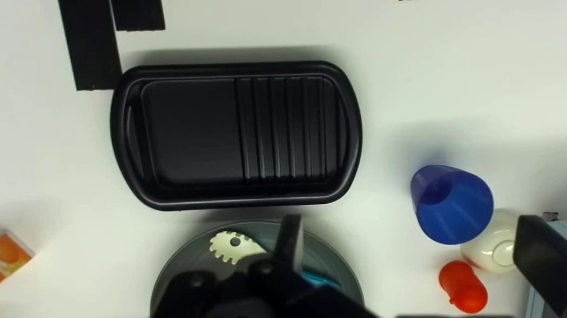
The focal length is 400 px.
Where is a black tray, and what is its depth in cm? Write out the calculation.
Location: (236, 134)
Edges: (112, 139), (361, 132)
Size in the image = √((361 - 112)² + (139 - 132)²) = 249 px
Physical size ≈ 25.6 cm
Depth = focal length · physical size / size in the image = 400 · 25.6 / 249 = 41.1 cm
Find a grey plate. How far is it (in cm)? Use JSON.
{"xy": [193, 258], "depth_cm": 46.3}
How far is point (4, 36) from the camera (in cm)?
40.0
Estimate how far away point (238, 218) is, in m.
0.467
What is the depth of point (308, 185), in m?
0.452
